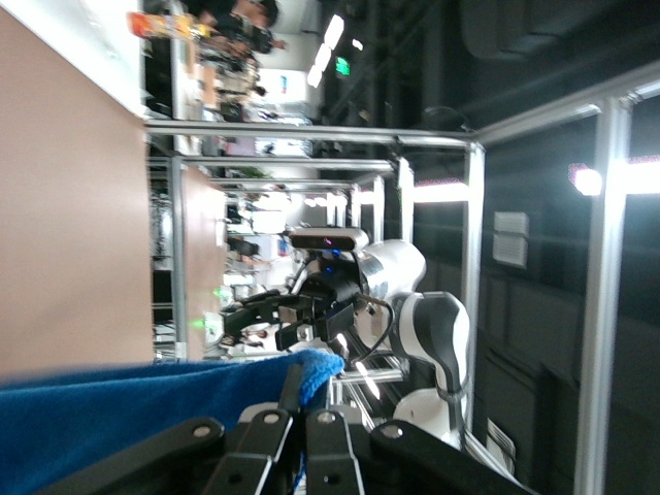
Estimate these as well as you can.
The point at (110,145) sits 0.973 m from the camera.
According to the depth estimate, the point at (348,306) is 0.475 m from the camera.
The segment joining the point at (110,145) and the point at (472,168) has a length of 1.237 m.
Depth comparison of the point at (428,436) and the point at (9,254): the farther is the point at (9,254).
